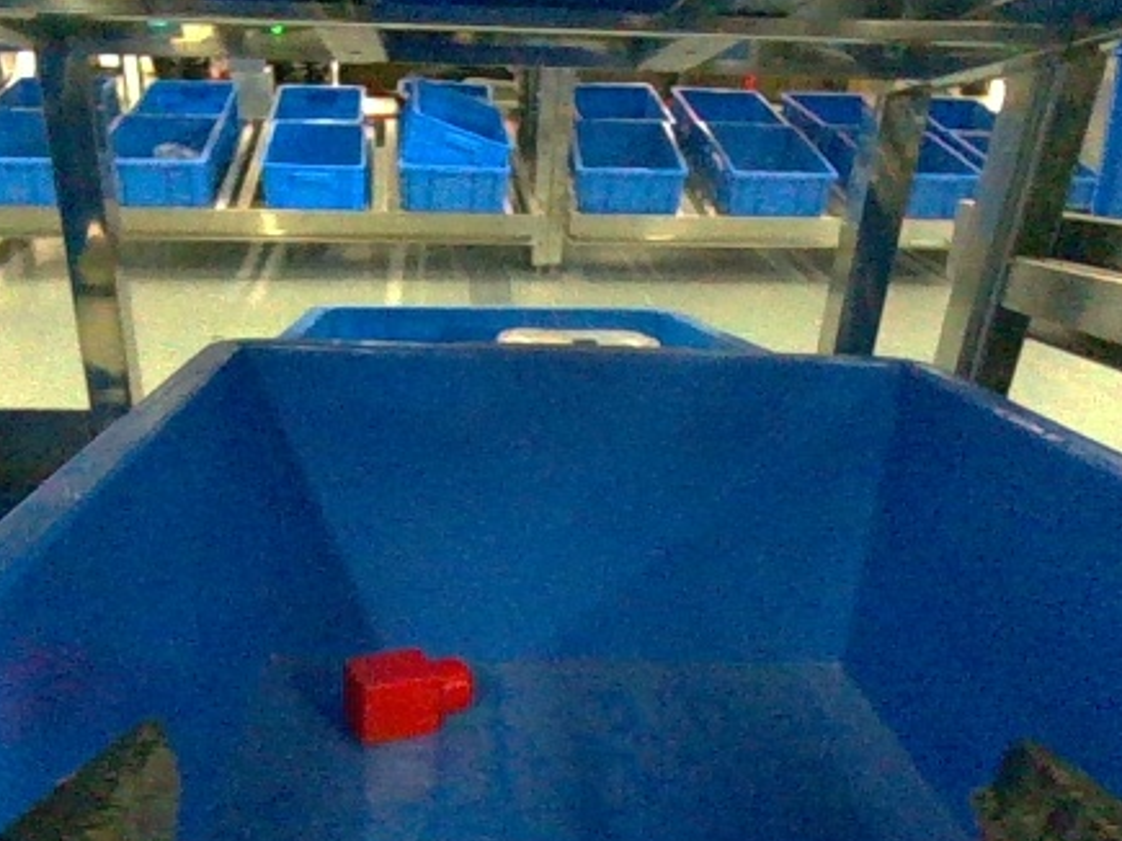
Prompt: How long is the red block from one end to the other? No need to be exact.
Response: ~61 millimetres

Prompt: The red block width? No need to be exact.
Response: ~41 millimetres

